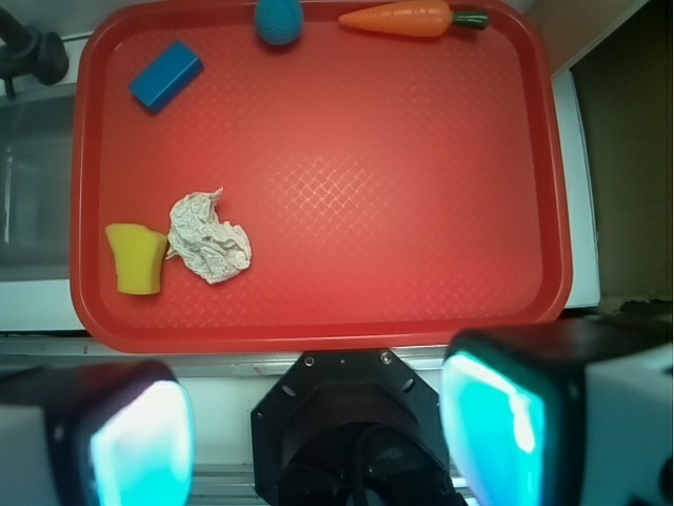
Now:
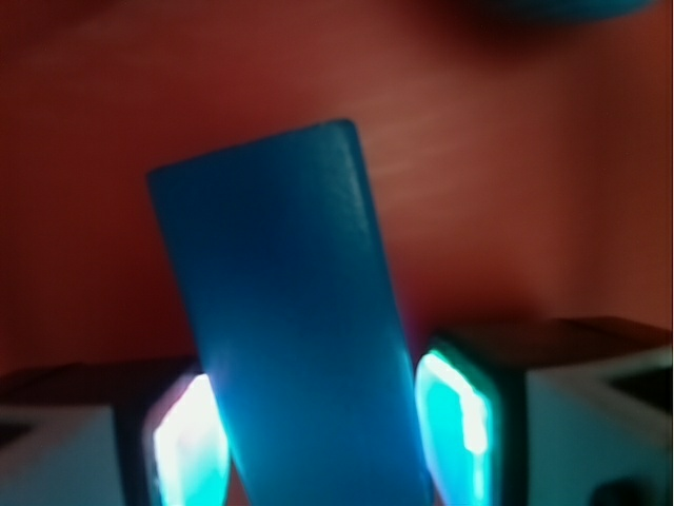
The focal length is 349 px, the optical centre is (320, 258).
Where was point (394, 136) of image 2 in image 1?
[254, 72]
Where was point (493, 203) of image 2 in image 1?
[274, 91]
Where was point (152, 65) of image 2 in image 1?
[209, 48]
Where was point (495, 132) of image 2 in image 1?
[278, 76]
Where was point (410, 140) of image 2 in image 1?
[257, 73]
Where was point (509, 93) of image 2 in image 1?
[283, 69]
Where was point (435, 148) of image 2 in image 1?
[263, 76]
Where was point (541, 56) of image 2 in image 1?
[293, 63]
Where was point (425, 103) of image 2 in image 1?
[263, 67]
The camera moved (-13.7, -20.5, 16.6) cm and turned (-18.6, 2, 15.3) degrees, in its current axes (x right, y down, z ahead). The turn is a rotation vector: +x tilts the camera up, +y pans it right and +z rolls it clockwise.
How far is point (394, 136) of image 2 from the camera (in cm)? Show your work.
Same point in image 1: (254, 72)
Lens distortion: small
Corrected for the turn = (254, 72) rotated by (18.6, -2, -15.3) degrees = (143, -77)
Parallax in x = 143 - 394 = -251 px
Pixels from centre = 143 - 320 = -177 px
Depth = (focal length * move right - pixels from centre * move ahead) / parallax = (349 * (-13.7) - (-177) * 16.6) / (-251) = (-4781.3 - (-2938.2)) / (-251) = -1843.1 / (-251) = 7.3 cm
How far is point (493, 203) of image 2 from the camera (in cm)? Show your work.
Same point in image 1: (274, 91)
Lens distortion: small
Corrected for the turn = (274, 91) rotated by (18.6, -2, -15.3) degrees = (177, -54)
Parallax in x = 177 - 493 = -316 px
Pixels from centre = 177 - 320 = -143 px
Depth = (focal length * move right - pixels from centre * move ahead) / parallax = (349 * (-13.7) - (-143) * 16.6) / (-316) = (-4781.3 - (-2373.8)) / (-316) = -2407.5 / (-316) = 7.6 cm
